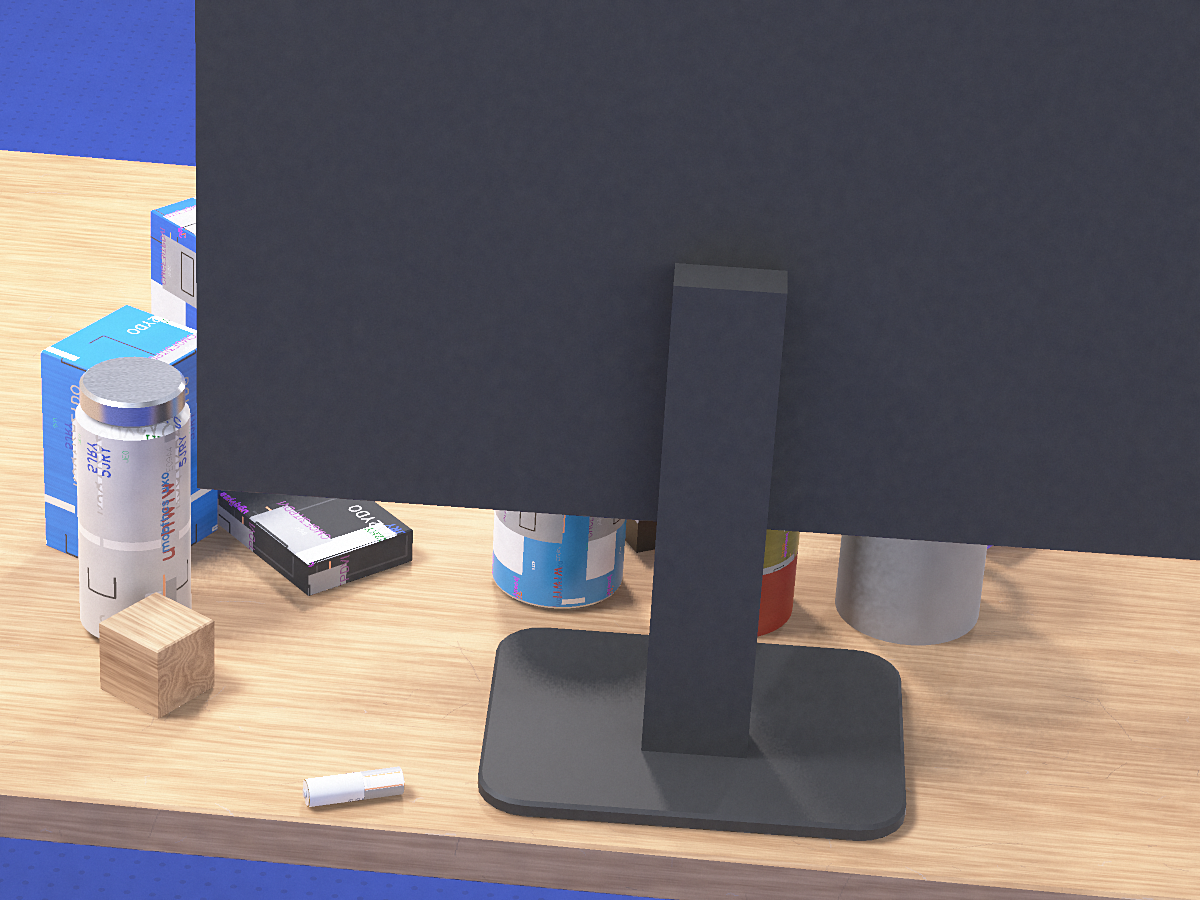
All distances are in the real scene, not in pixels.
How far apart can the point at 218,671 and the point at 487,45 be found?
41.1 cm

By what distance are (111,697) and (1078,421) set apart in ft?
1.738

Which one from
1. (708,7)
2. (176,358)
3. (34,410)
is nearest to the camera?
(708,7)

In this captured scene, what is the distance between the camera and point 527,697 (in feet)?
6.112

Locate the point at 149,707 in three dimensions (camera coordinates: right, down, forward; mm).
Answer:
(-237, 135, 1844)

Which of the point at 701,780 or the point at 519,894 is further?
the point at 519,894

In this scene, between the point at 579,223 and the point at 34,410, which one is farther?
the point at 34,410

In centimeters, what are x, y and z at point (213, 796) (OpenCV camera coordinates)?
(-19.7, 17.6, 178.6)

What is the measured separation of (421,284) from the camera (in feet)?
5.675

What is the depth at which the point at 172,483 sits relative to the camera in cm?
185.9

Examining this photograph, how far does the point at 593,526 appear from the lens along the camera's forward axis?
1.934 metres

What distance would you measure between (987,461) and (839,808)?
0.633ft

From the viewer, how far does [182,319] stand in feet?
6.618

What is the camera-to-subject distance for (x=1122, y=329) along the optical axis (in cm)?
172.2

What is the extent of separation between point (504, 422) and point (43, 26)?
2.684 metres

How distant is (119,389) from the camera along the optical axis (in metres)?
1.840

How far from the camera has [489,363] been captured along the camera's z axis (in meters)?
1.749
